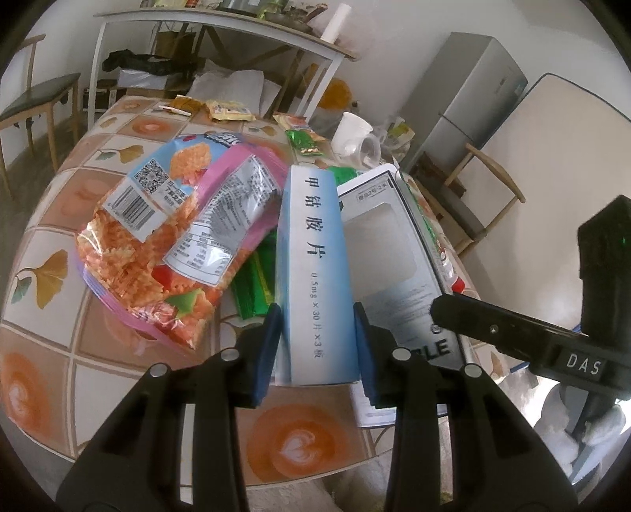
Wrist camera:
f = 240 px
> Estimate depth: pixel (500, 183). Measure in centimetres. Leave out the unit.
130.1
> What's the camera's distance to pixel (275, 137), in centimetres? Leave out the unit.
42.3
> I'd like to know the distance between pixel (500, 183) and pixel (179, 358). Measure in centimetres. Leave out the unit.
188.7
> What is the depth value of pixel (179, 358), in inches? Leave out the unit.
4.9
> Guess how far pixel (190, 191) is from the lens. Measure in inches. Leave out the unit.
6.8
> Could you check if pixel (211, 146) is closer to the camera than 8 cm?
no
